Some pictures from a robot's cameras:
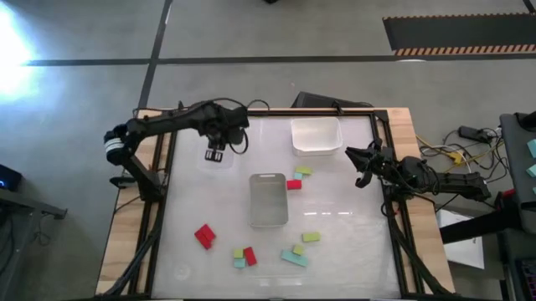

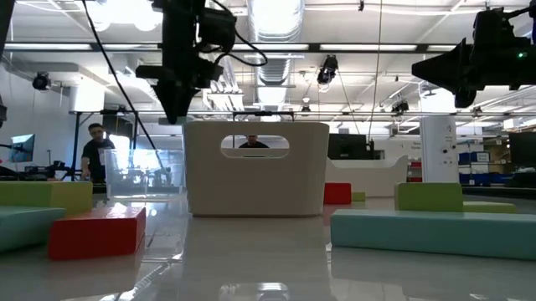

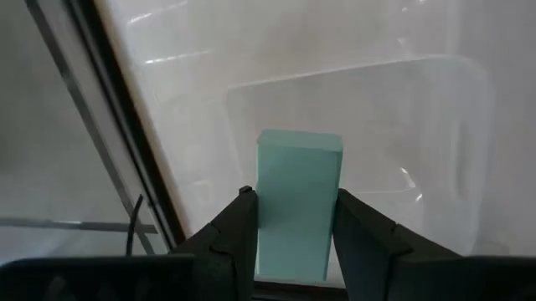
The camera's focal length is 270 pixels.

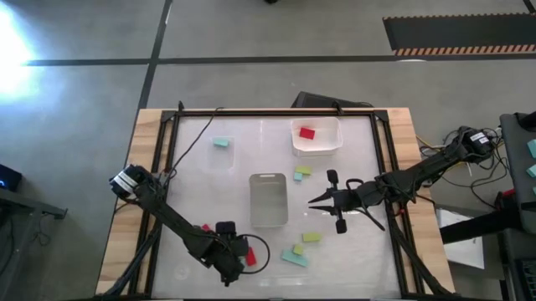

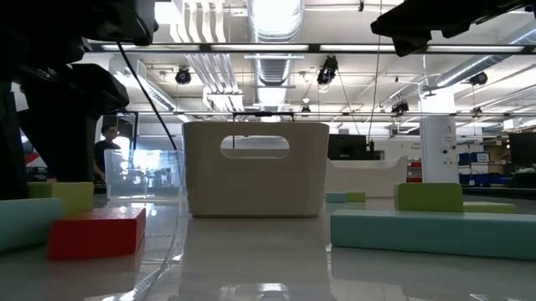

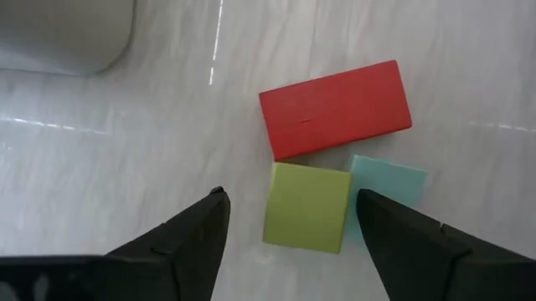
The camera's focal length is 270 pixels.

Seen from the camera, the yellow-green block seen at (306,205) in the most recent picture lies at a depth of 10.1 cm.
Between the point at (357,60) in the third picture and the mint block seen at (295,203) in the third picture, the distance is 16.2 cm.
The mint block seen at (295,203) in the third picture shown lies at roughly 9.8 cm from the camera.
